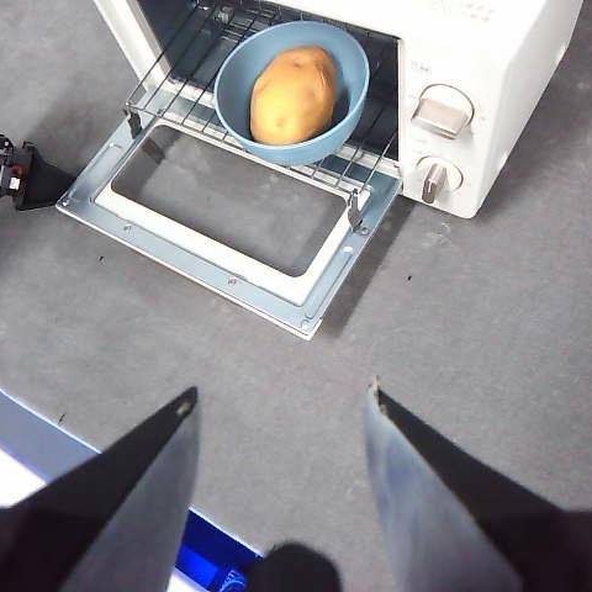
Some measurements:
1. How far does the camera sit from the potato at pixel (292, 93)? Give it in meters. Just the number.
0.413
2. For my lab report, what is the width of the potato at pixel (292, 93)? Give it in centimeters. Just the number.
6.4
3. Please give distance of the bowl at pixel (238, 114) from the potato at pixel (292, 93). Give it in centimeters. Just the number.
6.4
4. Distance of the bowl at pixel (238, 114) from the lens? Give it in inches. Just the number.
18.1
